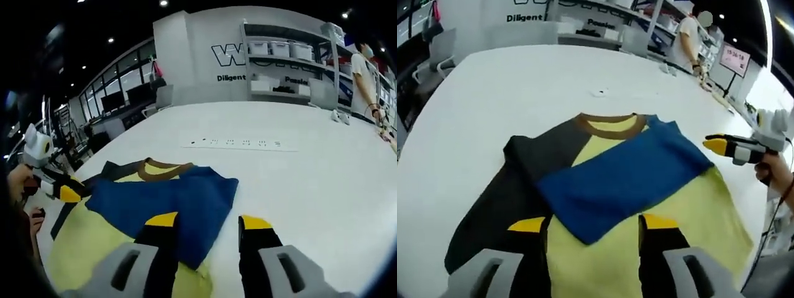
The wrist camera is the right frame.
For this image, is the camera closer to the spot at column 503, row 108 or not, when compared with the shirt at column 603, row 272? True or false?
false
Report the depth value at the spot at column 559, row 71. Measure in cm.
40.2 cm
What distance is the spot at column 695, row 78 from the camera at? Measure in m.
1.362 m
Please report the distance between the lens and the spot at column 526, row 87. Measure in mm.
306 mm
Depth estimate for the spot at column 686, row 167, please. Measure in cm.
24.4 cm
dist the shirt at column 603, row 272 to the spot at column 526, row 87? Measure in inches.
14.4 in
